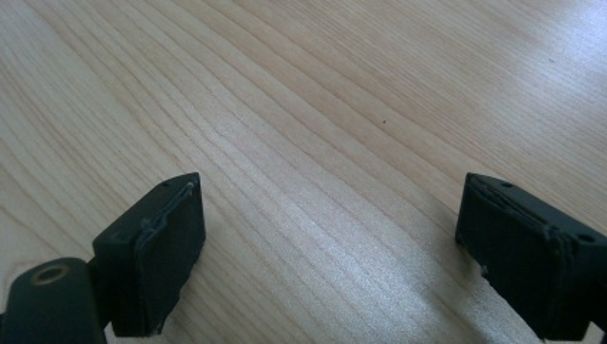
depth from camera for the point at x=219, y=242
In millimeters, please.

Approximately 101 mm.

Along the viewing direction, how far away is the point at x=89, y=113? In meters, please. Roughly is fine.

Its depth is about 0.13 m.

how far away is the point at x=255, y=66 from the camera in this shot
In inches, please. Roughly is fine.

It's roughly 5 in from the lens.

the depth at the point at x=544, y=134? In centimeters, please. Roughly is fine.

The point at x=544, y=134 sits about 12 cm away.

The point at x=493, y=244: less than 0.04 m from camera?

No.

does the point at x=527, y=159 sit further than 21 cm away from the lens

No.

